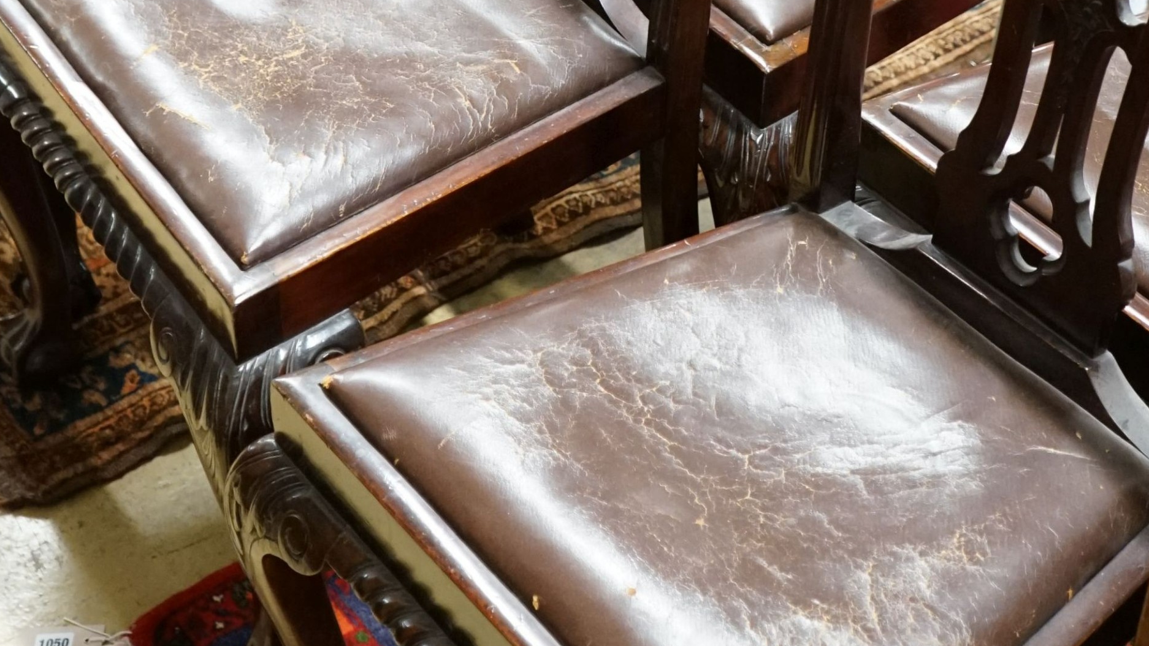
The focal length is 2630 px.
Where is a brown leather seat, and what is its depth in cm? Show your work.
Position in the image: (757, 499)
Opposite edges: (290, 387), (1074, 590)
Span in pixels = √((1074 − 290)² + (590 − 387)²) = 810 px
Actual span ≈ 53.6 cm
Depth = focal length × actual span ÷ span in pixels = 2630 × 53.6 ÷ 810 = 174.0 cm
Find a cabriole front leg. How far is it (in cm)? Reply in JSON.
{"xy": [24, 220], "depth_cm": 221.8}
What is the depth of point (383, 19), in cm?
205.7
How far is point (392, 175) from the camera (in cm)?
195.9
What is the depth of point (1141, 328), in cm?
183.1
